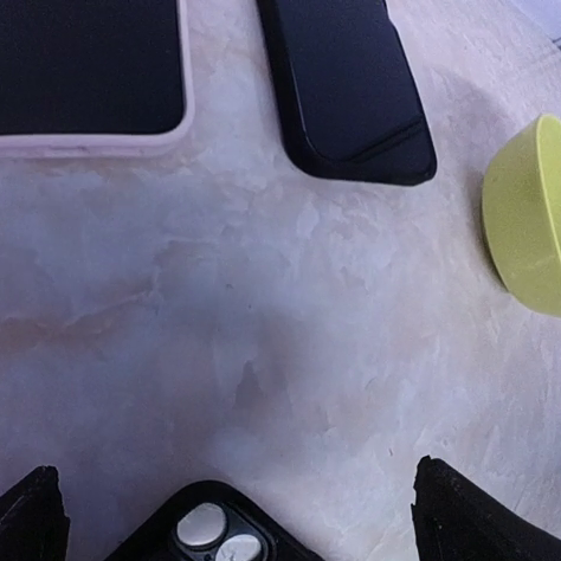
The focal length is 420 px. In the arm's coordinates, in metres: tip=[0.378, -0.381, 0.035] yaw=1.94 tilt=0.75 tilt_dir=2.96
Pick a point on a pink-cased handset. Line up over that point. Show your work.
Pink-cased handset: at (66, 71)
Spot straight below the gripper: (200, 468)
Offset right in the image ≈ -0.047 m
Offset up in the image ≈ 0.112 m
Image right, in the arm's axes = (cos(yaw), sin(yaw)) = (cos(1.94), sin(1.94)) = (-0.361, 0.933)
Image up, in the arm's axes = (-sin(yaw), cos(yaw)) = (-0.933, -0.361)
Move = offset right × image right + offset up × image up = -0.047 × (-0.361, 0.933) + 0.112 × (-0.933, -0.361) = (-0.088, -0.084) m
Target = tip + move = (0.378, -0.381) + (-0.088, -0.084) = (0.290, -0.465) m
Length of the move = √((-0.088)² + (-0.084)²) = 0.122 m
Lined up already (within 0.02 m)? 0.122 ≥ 0.02, so no
